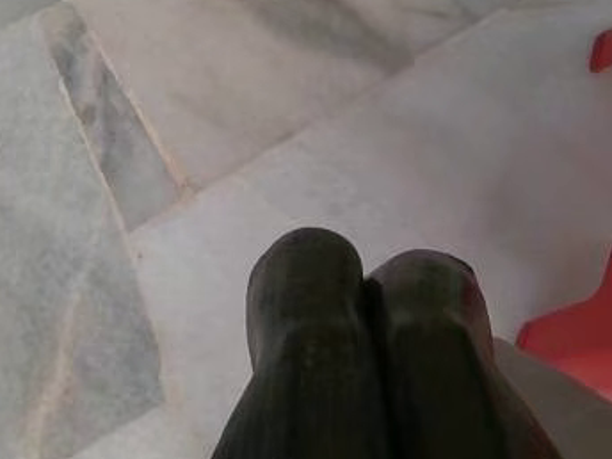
[request] Give me the range from the camera to the spot at pixel <557, 194>.
a. 1.06 m b. 0.60 m c. 0.34 m
[reply] b
[request] how far away is the spot at pixel <205, 271> from the camera in this shot
a. 0.55 m b. 0.16 m c. 0.37 m d. 0.24 m
[reply] a
[request] Camera-to-spot at pixel <285, 50> range?
a. 0.17 m b. 0.32 m c. 0.60 m d. 0.09 m
[reply] c
[request] What distance separates the spot at pixel <77, 193> from the camera?
a. 0.87 m b. 0.55 m
[reply] b
[request] Let me know the depth of the spot at pixel <196, 417>.
a. 0.15 m b. 0.99 m c. 0.52 m d. 0.28 m
[reply] c
[request] Estimate how far from the lens the spot at pixel <504, 93> is.
a. 2.46 m b. 4.93 m c. 1.23 m d. 0.61 m
[reply] d
[request] How far is the spot at pixel <196, 417> located from the spot at pixel <522, 9>?
a. 0.24 m b. 0.44 m c. 1.41 m d. 0.78 m
[reply] b
